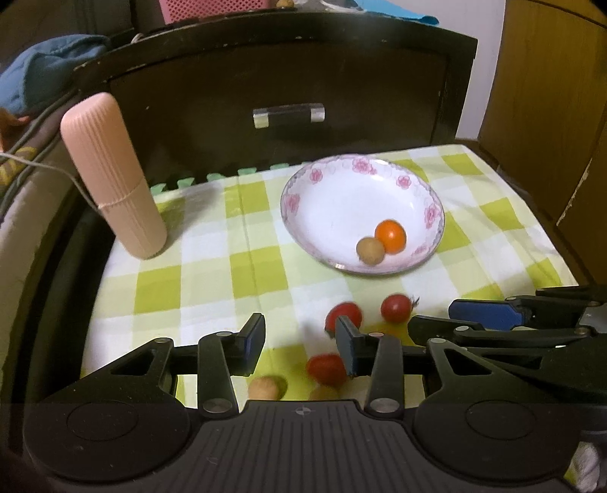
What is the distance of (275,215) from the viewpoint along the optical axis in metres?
0.336

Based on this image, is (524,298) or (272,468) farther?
(524,298)

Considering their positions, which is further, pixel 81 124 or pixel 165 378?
pixel 81 124

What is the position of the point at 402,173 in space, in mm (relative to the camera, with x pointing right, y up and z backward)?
(128, 106, -336)

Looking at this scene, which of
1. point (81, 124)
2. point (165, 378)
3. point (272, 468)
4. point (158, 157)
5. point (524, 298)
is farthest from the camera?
point (158, 157)

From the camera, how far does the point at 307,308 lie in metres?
0.264

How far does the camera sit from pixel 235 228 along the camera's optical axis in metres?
0.326

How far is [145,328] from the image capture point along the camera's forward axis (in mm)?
245

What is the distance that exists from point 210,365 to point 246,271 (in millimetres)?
212

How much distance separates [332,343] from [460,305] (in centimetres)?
11.5

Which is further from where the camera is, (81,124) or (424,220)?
(424,220)

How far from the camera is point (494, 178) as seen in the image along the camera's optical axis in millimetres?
361

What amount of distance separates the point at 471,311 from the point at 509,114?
34.27 inches

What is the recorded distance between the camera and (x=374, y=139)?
38.5 cm

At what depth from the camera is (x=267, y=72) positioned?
0.289 meters

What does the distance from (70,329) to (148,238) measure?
0.460 feet

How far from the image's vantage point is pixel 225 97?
0.304 meters

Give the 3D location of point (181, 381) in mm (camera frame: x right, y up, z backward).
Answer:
(-106, -109, -216)

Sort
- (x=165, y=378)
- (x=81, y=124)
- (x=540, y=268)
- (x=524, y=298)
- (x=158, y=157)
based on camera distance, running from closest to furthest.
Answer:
(x=165, y=378) < (x=524, y=298) < (x=81, y=124) < (x=540, y=268) < (x=158, y=157)

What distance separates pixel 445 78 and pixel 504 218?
0.710 ft

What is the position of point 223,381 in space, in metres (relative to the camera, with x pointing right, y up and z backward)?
(-0.022, -0.035, -0.072)

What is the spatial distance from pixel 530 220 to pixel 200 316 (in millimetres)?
446

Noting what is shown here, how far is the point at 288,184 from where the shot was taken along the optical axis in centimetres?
31.7
